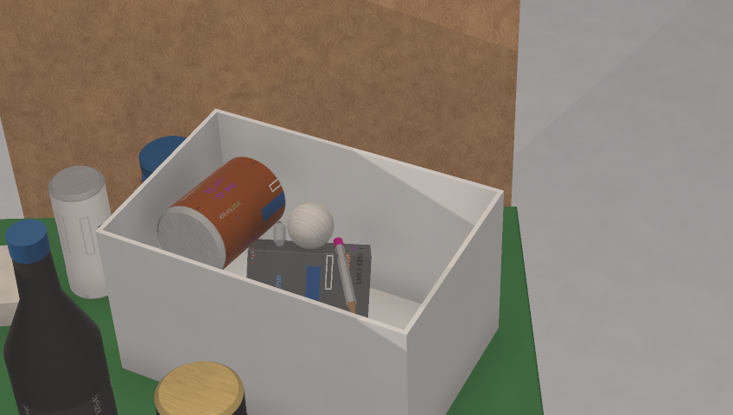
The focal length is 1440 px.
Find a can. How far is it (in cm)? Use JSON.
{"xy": [223, 213], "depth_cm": 127.9}
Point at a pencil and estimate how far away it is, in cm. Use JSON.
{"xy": [345, 275], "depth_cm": 127.1}
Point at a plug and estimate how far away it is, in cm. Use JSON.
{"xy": [279, 233], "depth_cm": 132.2}
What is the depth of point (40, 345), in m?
1.086
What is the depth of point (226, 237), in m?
1.273
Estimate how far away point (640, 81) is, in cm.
315.6
